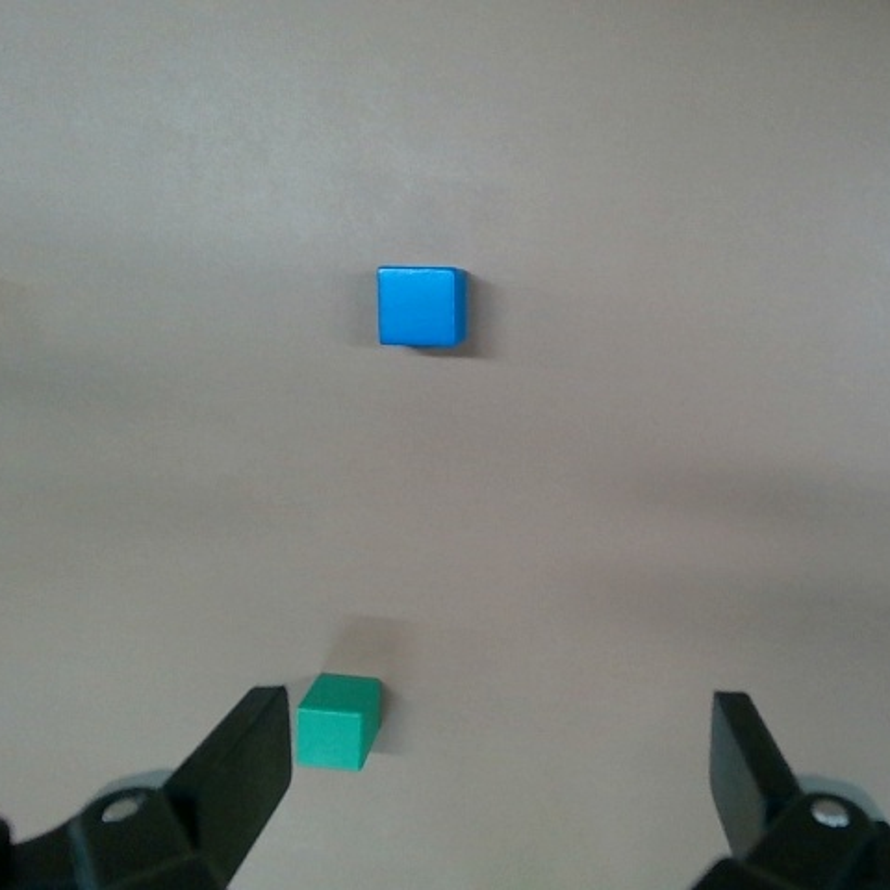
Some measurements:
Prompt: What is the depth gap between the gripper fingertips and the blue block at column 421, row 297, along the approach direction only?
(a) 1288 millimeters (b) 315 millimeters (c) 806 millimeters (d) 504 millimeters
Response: b

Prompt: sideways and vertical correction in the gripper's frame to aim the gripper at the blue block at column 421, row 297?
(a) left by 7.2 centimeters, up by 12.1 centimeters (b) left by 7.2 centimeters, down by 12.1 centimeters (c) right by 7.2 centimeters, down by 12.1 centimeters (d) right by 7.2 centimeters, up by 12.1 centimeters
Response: a

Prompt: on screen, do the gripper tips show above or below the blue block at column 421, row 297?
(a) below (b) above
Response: a

